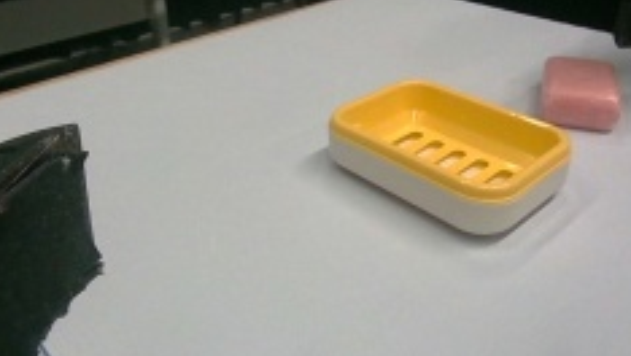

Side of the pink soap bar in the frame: right.
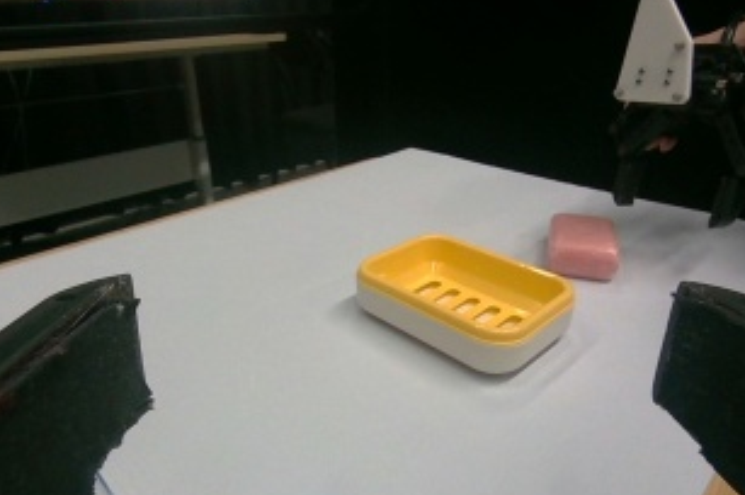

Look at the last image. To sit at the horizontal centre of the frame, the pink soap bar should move left.
